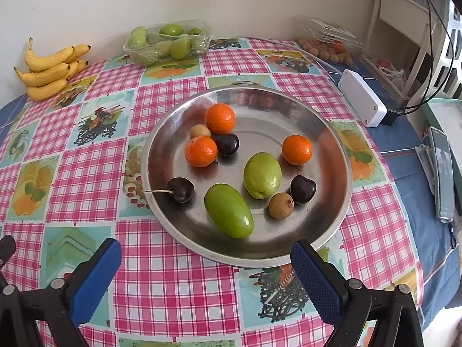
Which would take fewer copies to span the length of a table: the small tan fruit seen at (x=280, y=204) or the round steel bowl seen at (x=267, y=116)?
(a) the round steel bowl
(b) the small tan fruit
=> a
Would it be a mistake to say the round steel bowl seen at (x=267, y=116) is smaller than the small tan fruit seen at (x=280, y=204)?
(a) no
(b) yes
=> b
